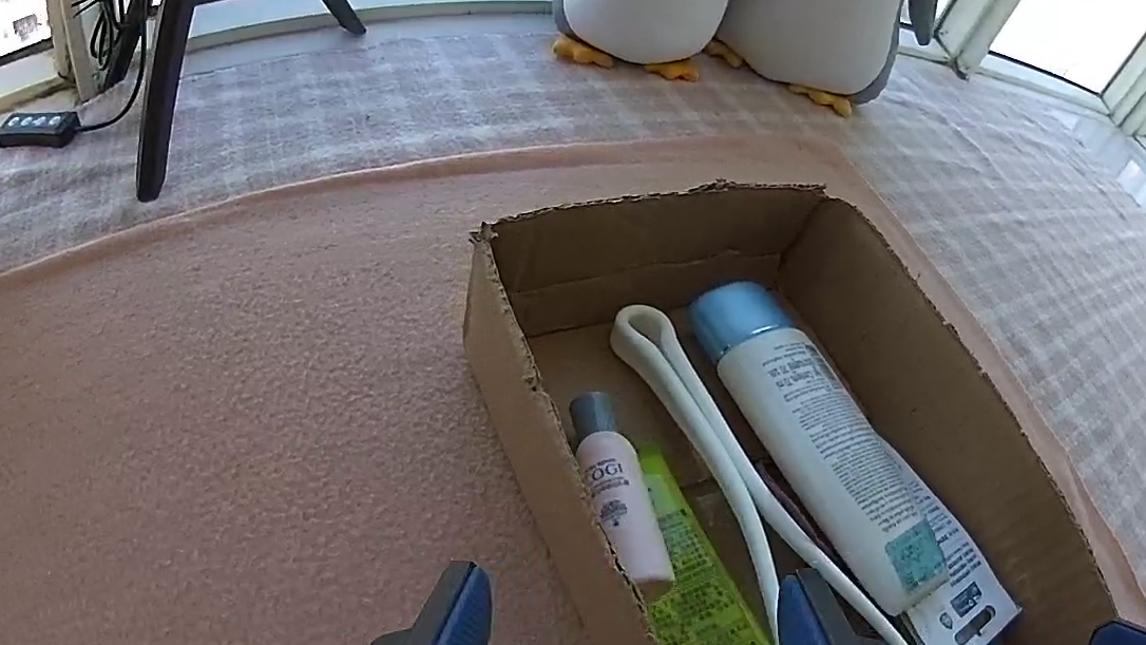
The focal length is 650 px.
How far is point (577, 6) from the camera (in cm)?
37.2
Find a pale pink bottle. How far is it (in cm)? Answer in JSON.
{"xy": [610, 469], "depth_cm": 20.2}
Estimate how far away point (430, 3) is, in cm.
38.0
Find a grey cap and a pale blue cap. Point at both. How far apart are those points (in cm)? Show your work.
Grey cap: at (592, 412), depth ≈ 21.7 cm
Pale blue cap: at (733, 311), depth ≈ 25.4 cm
Offset in the image plane ≈ 6.6 cm
Depth offset = 25.4 − 21.7 = 3.7 cm
Straight-line distance = √(offset in the image plane² + depth offset²) = √(6.6² + 3.7²) = 7.6 cm
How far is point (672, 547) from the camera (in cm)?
21.1
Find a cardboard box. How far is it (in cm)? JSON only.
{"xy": [552, 283], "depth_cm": 24.2}
